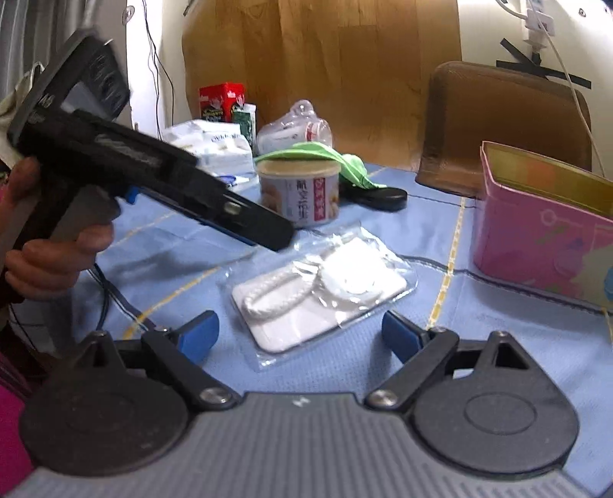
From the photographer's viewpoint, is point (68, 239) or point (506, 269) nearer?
point (68, 239)

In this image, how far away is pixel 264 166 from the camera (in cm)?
25.9

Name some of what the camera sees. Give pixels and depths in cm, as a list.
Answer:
- plastic bag (295, 130): 54.6 cm
- red carton (222, 102): 57.3 cm

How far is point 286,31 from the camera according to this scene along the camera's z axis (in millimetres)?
536

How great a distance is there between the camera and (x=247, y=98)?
26.54 inches

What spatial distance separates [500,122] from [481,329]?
453mm

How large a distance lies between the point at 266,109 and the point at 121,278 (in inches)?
23.28

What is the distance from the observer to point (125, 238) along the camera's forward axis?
10.91 inches

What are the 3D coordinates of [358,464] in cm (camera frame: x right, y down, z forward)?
(1.0, 3.8, 3.8)

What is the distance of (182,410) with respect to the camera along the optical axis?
0.161 feet

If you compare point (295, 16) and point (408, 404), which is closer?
point (408, 404)

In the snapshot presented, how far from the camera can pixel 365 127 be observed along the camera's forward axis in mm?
565

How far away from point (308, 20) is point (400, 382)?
697 millimetres

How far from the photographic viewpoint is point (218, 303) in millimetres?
183

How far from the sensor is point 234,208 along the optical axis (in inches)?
6.73

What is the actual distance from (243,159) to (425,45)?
1.385 feet

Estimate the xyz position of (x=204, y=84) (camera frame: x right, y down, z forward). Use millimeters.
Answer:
(-280, -482, 719)

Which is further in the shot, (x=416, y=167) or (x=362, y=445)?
(x=416, y=167)
